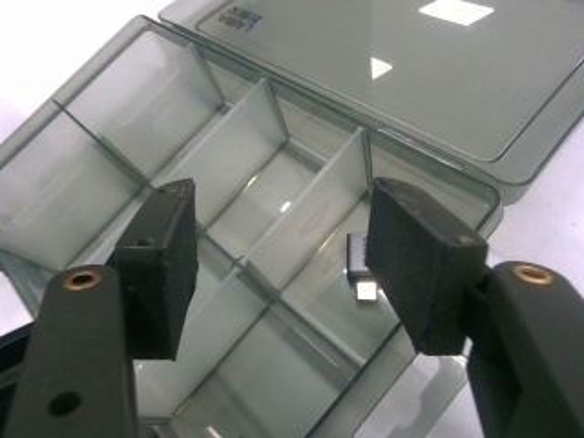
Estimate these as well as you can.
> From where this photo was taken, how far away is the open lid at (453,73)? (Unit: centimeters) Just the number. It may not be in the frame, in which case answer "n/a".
19.0
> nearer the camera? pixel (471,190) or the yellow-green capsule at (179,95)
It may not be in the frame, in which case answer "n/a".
n/a
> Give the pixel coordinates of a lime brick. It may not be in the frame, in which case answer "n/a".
n/a
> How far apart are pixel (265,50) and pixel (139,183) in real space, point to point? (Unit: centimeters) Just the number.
10.3
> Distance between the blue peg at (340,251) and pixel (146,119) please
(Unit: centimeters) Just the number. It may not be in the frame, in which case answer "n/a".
n/a
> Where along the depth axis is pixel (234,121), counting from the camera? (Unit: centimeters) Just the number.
15.9
